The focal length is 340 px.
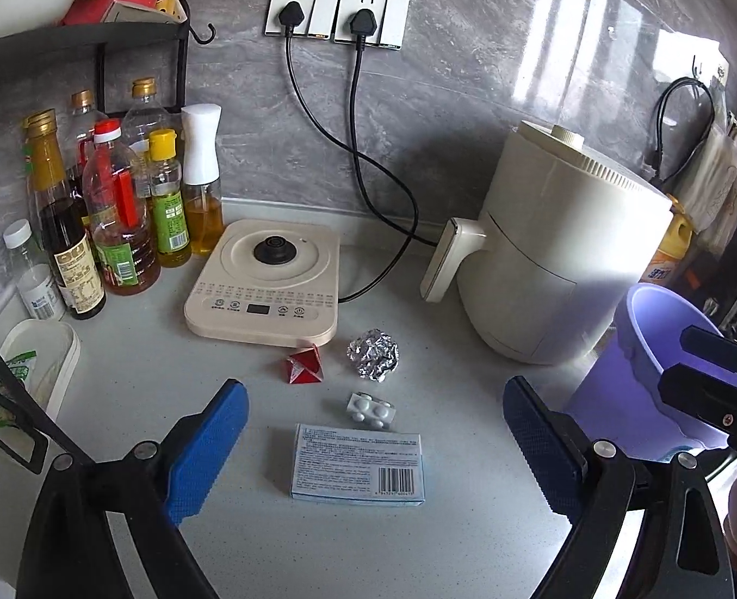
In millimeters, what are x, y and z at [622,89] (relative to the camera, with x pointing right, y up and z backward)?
(410, 335, -339)

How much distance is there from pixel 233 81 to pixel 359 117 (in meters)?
0.184

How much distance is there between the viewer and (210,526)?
0.193m

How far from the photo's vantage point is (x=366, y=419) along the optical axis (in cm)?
28.3

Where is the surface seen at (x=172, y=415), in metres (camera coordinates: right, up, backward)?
(-0.180, -0.107, -0.256)

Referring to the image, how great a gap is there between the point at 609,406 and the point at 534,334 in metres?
0.127

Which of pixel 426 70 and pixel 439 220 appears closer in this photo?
pixel 426 70

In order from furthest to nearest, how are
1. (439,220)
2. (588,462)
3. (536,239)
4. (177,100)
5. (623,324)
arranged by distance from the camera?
(439,220) > (177,100) > (536,239) > (623,324) > (588,462)

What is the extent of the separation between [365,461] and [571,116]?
53.3 centimetres

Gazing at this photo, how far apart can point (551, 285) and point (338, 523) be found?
293mm

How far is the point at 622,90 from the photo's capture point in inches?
13.38

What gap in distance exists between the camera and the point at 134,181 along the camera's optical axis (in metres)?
0.286

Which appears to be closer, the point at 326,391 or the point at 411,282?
the point at 326,391

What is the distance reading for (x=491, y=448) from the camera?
0.290 meters

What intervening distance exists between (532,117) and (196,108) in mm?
458

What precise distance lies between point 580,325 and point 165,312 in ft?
1.585

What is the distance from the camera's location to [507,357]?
0.387 metres

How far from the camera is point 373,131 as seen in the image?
0.415 metres

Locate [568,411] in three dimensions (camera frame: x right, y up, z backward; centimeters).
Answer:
(22.1, -12.6, -30.8)

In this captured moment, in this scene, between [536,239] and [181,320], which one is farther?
[181,320]

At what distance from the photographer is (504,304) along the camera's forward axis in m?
0.350

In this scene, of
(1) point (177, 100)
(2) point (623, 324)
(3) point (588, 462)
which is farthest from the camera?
(1) point (177, 100)

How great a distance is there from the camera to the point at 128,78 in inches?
12.26
